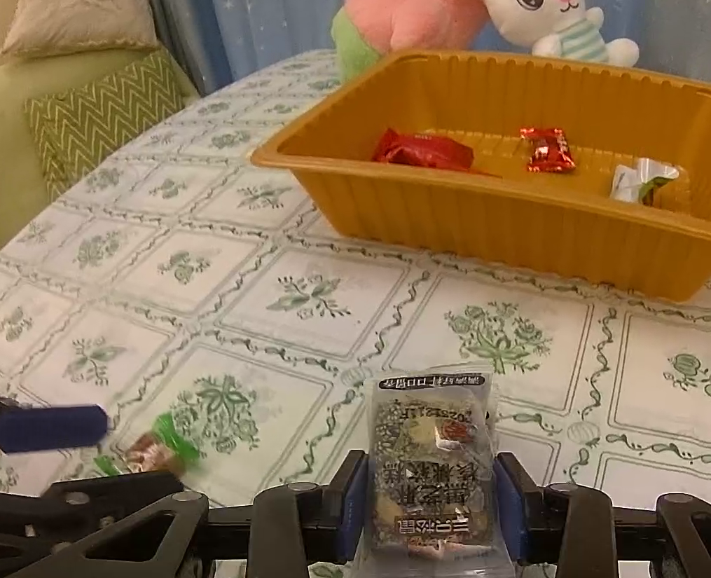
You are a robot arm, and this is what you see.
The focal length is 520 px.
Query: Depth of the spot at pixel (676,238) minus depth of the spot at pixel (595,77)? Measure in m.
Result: That's about -0.139 meters.
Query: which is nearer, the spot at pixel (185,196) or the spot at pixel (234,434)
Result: Pretty sure it's the spot at pixel (234,434).
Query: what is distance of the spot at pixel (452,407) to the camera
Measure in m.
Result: The camera is 0.144 meters from the spot at pixel (452,407).
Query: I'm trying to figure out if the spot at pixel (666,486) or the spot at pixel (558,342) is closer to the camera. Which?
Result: The spot at pixel (666,486) is nearer the lens.
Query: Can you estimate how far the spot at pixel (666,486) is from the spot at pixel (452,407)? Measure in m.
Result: Roughly 0.095 meters in a straight line.
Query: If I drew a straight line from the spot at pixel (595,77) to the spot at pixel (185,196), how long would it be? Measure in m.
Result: 0.330 meters or so.
